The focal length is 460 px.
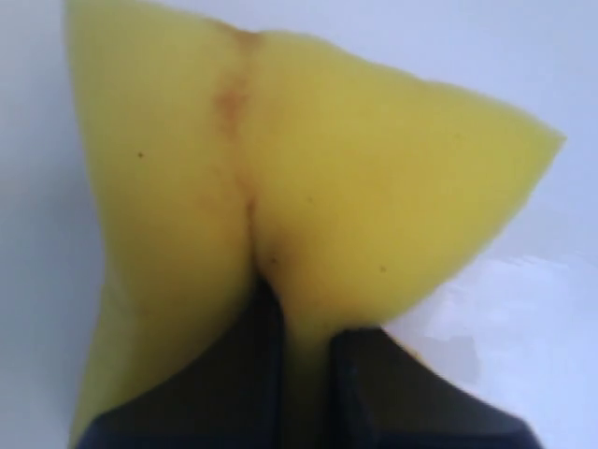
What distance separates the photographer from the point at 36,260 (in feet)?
0.497

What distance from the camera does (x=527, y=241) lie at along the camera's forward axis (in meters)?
0.151

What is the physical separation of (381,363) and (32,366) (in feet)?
0.406

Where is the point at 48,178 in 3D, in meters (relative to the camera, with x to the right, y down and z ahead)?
(-0.082, -0.009, 0.153)

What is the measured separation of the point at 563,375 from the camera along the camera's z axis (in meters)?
0.148

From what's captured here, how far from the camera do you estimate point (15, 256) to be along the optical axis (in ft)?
0.498

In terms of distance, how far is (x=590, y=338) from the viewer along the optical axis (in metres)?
0.149

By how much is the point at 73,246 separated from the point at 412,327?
0.113 m

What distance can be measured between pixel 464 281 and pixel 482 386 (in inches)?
1.32

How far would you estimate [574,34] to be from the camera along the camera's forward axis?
0.156 meters

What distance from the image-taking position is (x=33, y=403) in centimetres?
14.9

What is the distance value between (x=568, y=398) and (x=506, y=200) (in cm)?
6.5

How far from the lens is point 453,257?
14.7 cm

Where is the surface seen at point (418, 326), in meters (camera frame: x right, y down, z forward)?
(0.039, 0.039, 0.148)
